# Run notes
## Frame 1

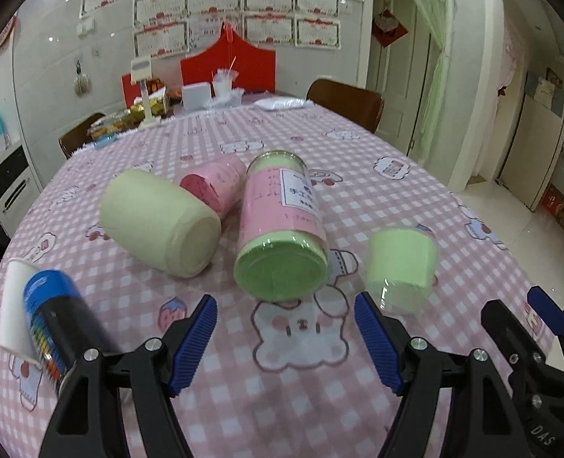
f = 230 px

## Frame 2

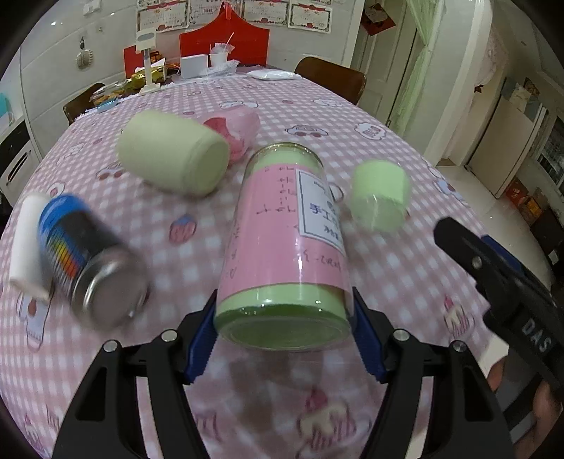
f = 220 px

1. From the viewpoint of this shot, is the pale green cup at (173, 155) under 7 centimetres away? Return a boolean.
False
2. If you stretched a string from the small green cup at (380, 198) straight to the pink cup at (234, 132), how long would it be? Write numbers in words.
Sixteen centimetres
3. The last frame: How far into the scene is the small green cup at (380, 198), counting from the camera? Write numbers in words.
Sixteen centimetres
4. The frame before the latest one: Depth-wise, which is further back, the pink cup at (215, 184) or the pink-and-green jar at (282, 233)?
The pink cup
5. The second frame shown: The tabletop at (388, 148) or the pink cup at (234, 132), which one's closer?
The pink cup
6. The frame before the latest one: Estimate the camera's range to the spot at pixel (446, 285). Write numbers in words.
Eighteen centimetres
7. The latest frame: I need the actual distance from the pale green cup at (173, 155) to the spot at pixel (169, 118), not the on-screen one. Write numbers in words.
Five centimetres
